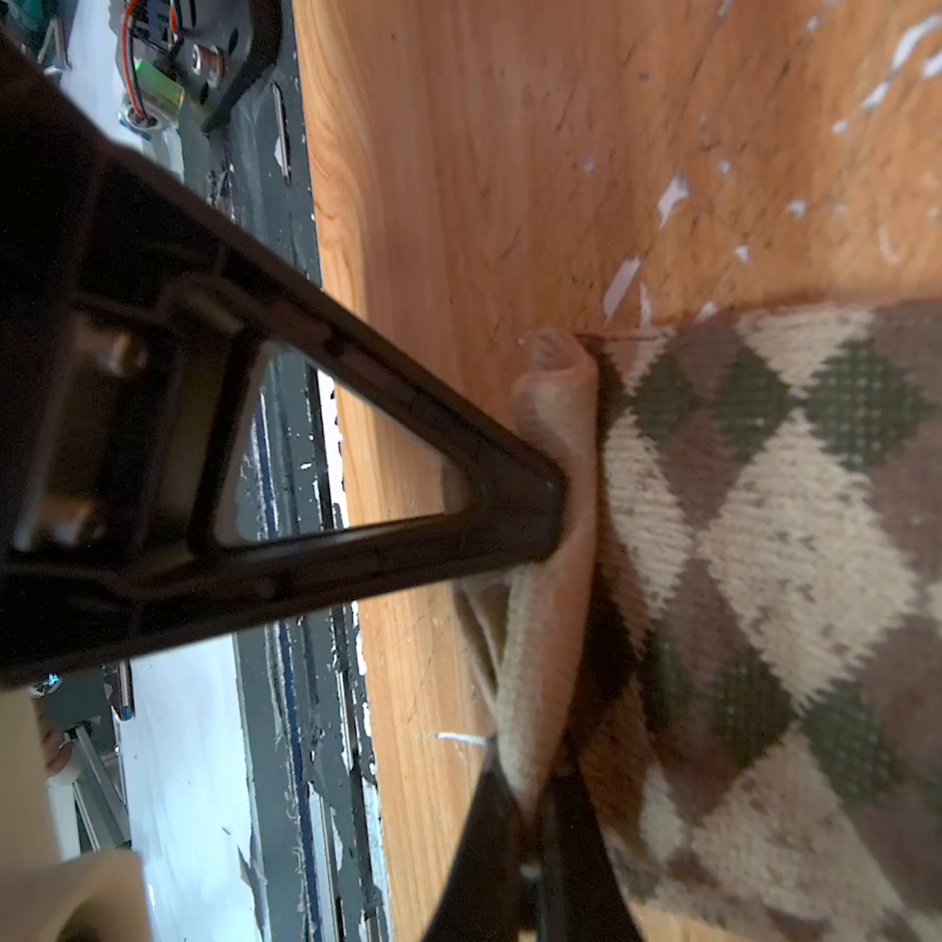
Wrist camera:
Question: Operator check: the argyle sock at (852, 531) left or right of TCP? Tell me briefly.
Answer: Right.

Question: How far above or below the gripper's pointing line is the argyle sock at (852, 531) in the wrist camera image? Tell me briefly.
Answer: Estimate: 4.9 cm up.

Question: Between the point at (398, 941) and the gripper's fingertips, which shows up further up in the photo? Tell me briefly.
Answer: The gripper's fingertips are further up in the photo.

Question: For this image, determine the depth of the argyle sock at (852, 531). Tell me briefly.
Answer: I'd say 6.8 cm.

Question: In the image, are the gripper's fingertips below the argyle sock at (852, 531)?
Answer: Yes.

